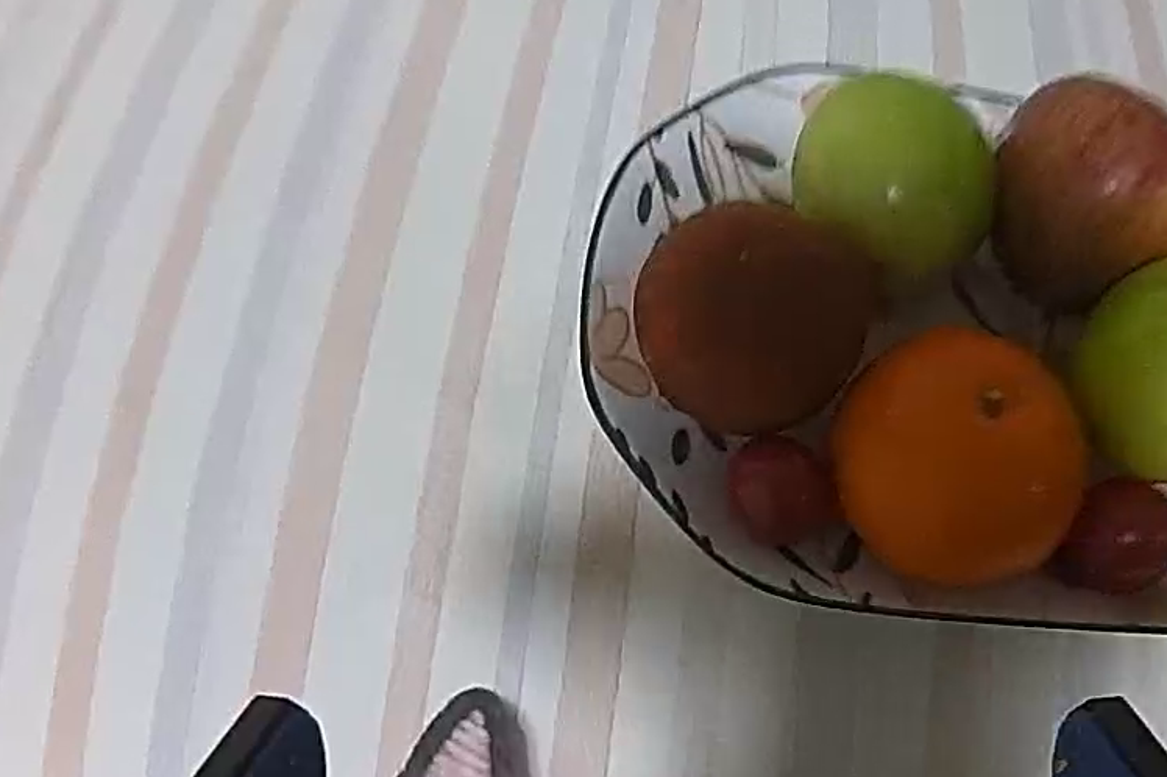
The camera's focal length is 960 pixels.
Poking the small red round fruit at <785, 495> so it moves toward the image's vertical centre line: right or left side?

Right.

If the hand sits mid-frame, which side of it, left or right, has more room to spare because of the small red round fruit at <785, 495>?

Left.

